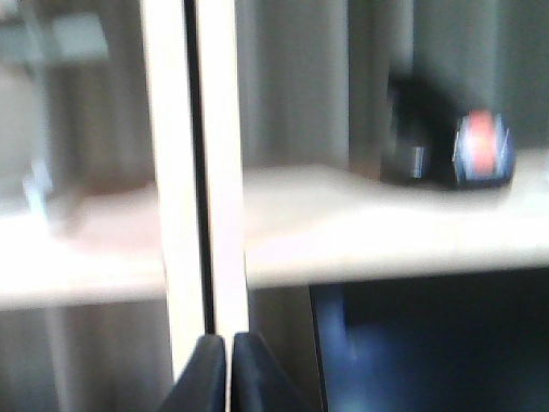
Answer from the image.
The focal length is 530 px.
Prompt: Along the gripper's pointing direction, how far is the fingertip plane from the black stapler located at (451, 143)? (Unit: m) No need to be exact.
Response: 0.27 meters

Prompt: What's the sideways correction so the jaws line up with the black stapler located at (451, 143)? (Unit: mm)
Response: right by 160 millimeters

